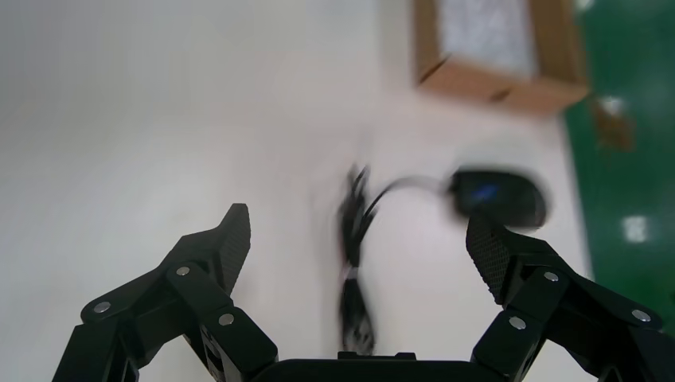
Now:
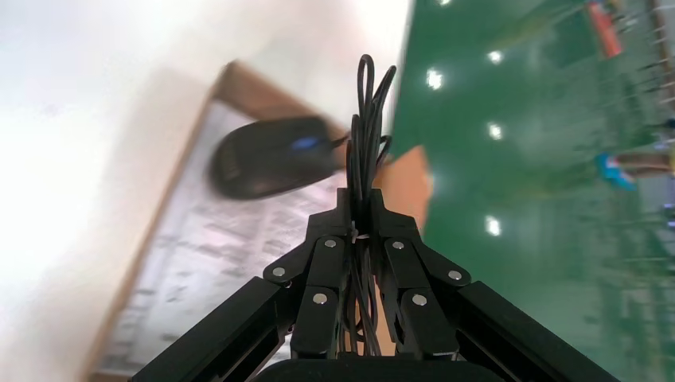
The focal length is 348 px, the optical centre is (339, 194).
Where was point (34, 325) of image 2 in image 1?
[378, 94]
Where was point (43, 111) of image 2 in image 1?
out of view
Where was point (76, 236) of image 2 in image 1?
[374, 47]
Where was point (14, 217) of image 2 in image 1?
[344, 40]
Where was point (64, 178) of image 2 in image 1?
[354, 17]
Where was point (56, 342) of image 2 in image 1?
[391, 103]
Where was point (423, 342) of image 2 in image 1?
on the gripper
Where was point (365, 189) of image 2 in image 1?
on the gripper
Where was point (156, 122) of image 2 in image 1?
out of view
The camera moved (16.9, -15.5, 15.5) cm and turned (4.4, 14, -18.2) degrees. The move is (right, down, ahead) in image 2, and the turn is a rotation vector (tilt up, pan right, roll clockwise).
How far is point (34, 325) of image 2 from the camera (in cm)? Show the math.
In image 1: (378, 94)
Lens distortion: small
Corrected for the turn = (378, 94) rotated by (-4.4, -14, 18.2) degrees = (319, 126)
Parallax in x = 319 - 34 = 285 px
Pixels from centre = 319 - 339 = -20 px
Depth = (focal length · move right - pixels from centre · move ahead) / parallax = (348 · 16.9 - (-20) · 15.5) / 285 = (5881.2 - (-310)) / 285 = 6191.2 / 285 = 21.7 cm
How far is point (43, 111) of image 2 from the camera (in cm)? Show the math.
In image 1: out of view, so can't triangulate
Depth ≈ 23.8 cm
